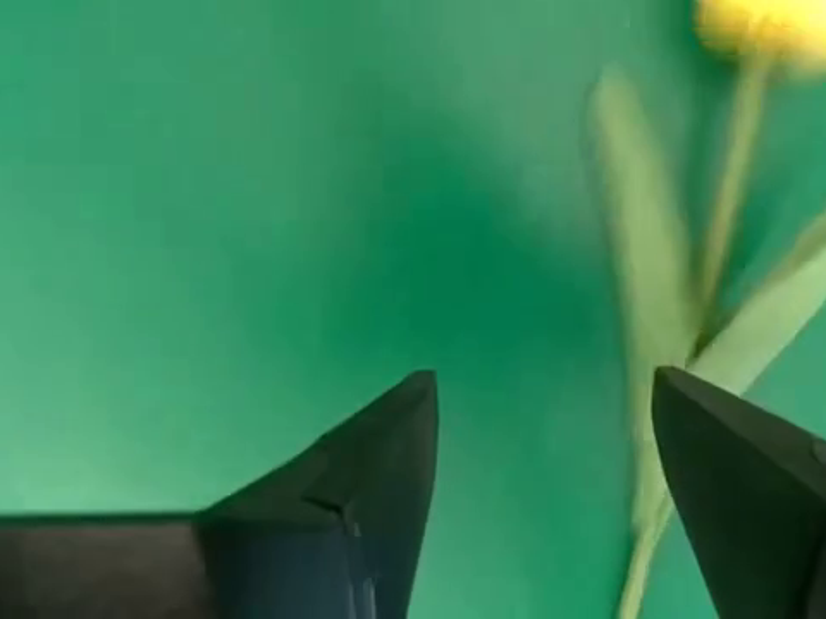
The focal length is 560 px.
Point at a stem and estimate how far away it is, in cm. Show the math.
Position in the image: (754, 71)
Opposite edges: (702, 311), (758, 54)
Span in pixels = √((758 - 702)² + (311 - 54)²) = 263 px
True span ≈ 5.9 cm
Distance = focal length × true span / span in pixels = 560 × 5.9 / 263 = 12.6 cm
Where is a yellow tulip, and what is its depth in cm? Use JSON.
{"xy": [807, 33], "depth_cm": 11.4}
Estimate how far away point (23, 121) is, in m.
0.116
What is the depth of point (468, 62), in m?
0.119
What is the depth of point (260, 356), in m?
0.130
